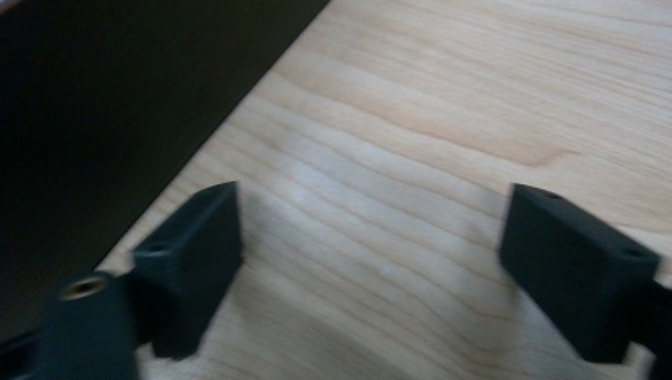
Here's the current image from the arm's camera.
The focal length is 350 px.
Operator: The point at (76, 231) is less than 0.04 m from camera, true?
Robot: no
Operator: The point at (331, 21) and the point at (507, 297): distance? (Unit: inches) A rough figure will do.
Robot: roughly 5 in
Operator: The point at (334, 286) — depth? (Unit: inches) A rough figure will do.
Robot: 4 in, roughly.
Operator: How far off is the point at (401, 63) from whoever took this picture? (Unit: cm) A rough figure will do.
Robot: I'd estimate 14 cm.
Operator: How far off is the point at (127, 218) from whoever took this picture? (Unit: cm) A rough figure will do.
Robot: It's about 10 cm away.
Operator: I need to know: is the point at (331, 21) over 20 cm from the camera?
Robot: no
